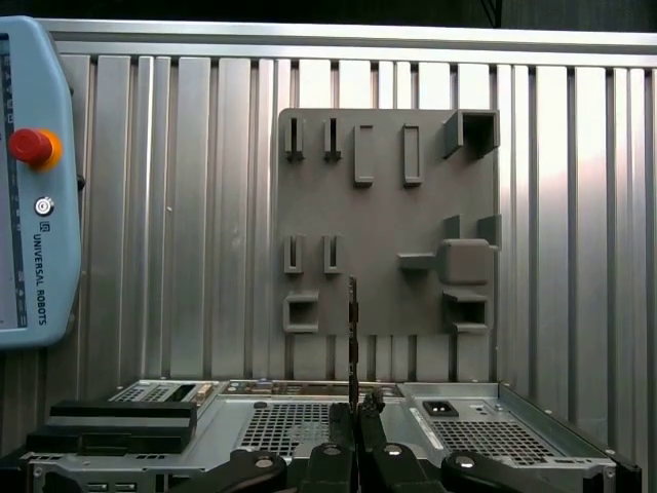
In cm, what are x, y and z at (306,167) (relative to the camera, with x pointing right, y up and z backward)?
(-2.0, 8.0, -39.0)

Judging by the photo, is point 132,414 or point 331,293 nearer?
point 132,414

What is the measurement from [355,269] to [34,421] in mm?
334

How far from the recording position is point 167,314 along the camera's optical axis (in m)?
0.390

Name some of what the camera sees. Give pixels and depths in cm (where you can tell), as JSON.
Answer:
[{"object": "ram", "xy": [353, 318]}, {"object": "teach pendant", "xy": [35, 185], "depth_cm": 35.1}]

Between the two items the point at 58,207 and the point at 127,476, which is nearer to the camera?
the point at 127,476

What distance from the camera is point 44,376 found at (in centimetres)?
38.5

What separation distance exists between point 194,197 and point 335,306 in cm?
17.1

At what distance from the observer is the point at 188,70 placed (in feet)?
1.303

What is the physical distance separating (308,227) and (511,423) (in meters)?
0.239

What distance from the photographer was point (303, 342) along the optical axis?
390 mm

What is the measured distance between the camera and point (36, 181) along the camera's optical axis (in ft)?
1.150

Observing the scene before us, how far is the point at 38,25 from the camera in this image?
14.12 inches

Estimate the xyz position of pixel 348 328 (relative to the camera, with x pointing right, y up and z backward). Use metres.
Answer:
(0.020, -0.072, -0.387)

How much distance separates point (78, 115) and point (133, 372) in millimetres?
254

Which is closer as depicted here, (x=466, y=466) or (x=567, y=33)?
(x=466, y=466)

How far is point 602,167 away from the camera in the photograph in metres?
0.401

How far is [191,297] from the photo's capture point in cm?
39.0
